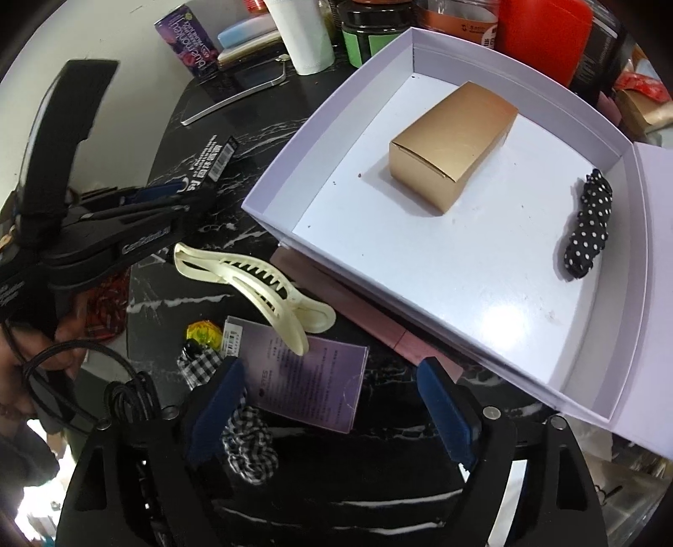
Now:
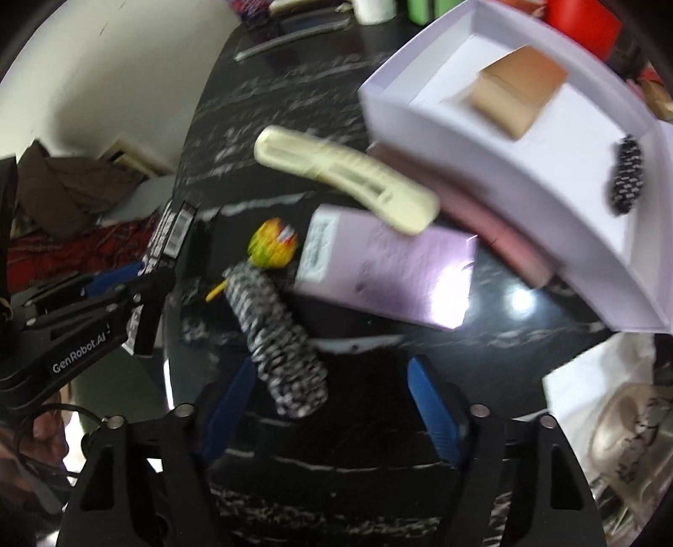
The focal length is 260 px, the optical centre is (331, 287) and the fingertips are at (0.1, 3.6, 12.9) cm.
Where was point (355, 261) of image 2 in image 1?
[258, 369]
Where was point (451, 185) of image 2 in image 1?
[351, 293]
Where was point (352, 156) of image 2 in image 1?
[251, 268]
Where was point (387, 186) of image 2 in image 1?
[277, 305]
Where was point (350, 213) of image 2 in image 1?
[252, 326]
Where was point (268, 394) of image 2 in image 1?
[221, 465]
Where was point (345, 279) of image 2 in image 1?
[251, 384]
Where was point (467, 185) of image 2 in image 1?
[366, 294]
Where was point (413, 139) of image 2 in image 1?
[304, 250]
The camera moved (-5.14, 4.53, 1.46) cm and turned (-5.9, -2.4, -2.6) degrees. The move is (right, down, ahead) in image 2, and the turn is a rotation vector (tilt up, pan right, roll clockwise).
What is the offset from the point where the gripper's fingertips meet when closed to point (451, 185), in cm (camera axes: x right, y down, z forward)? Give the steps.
Match in image 1: (351, 293)
Lens distortion: too large to triangulate
Depth ≈ 12.8 cm
Right of the camera ≈ 6.8 cm
Down from the camera ≈ -5.7 cm
Offset = (right, down, depth) − fingertips = (6.8, -5.7, 12.8) − (0.1, 3.6, 12.9) = (6.7, -9.3, -0.1) cm
Between the fingers? no
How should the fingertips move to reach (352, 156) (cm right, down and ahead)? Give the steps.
Match in image 1: (251, 268)
Lens distortion: small
Corrected for the turn = (251, 268) rotated by (5.9, 2.4, 2.6) degrees = (263, 238)
Parallax in x = 263 − 352 = -89 px
Pixels from centre = 263 − 331 = -68 px
Depth = (focal length × move right − pixels from centre × move ahead) / parallax = (260 × (-5.14) − (-68) × 1.46) / (-89) = (-1336.4 − (-99.28)) / (-89) = -1237.12 / (-89) = 13.9 cm
Right of the camera ≈ 1.3 cm
Down from the camera ≈ -7.7 cm
Offset = (right, down, depth) − fingertips = (1.3, -7.7, 13.9) − (0.1, 3.6, 12.9) = (1.2, -11.3, 1.0) cm
Between the fingers? no
